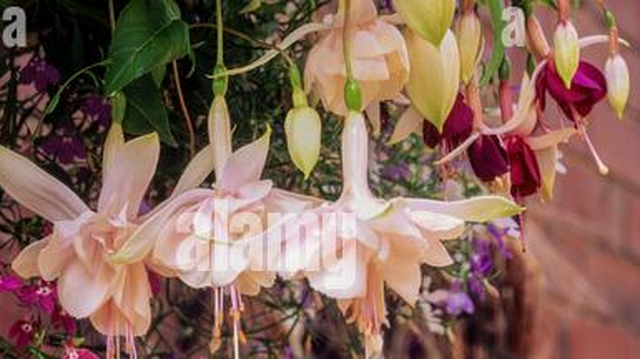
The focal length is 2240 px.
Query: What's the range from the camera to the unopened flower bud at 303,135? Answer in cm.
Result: Its depth is about 82.3 centimeters.
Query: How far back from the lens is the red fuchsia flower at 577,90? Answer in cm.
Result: Estimated at 86.2 centimeters.
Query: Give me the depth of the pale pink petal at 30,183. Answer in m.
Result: 0.841 meters, roughly.
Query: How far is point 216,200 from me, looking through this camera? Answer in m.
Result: About 0.809 meters.
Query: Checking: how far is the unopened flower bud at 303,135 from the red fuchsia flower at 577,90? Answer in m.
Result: It's about 0.115 meters.
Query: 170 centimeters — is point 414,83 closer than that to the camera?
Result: yes
